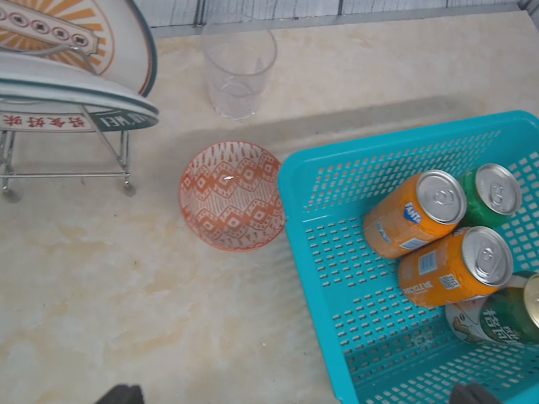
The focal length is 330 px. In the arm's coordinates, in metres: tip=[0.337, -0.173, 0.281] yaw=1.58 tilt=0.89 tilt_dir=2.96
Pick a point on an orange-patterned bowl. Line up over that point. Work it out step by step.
Orange-patterned bowl: at (232, 197)
Going straight down, the gripper lands at: (225, 366)
Error right in the image ~ -0.004 m
Error up in the image ~ 0.168 m
Image right, in the arm's axes = (cos(yaw), sin(yaw)) = (cos(1.58), sin(1.58)) = (-0.009, 1.000)
Image up, in the arm's axes = (-sin(yaw), cos(yaw)) = (-1.000, -0.009)
Move = error right * image right + error up * image up = -0.004 * (-0.009, 1.000) + 0.168 * (-1.000, -0.009) = (-0.168, -0.006) m
New position = tip + move = (0.337, -0.173) + (-0.168, -0.006) = (0.169, -0.179) m
Distance to move = sqrt((-0.168)**2 + (-0.006)**2) = 0.168 m
Lined up before the move (within 0.02 m)? 0.168 >= 0.02, so no
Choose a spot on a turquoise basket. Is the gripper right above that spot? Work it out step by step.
Turquoise basket: at (391, 137)
Going straight down, the gripper lands at: (225, 366)
Error right in the image ~ 0.152 m
Error up in the image ~ 0.207 m
Image right, in the arm's axes = (cos(yaw), sin(yaw)) = (cos(1.58), sin(1.58)) = (-0.009, 1.000)
Image up, in the arm's axes = (-sin(yaw), cos(yaw)) = (-1.000, -0.009)
Move = error right * image right + error up * image up = 0.152 * (-0.009, 1.000) + 0.207 * (-1.000, -0.009) = (-0.208, 0.150) m
New position = tip + move = (0.337, -0.173) + (-0.208, 0.150) = (0.129, -0.023) m
Distance to move = sqrt((-0.208)**2 + 0.150**2) = 0.256 m
Lined up (within 0.02 m)? 0.256 >= 0.02, so no
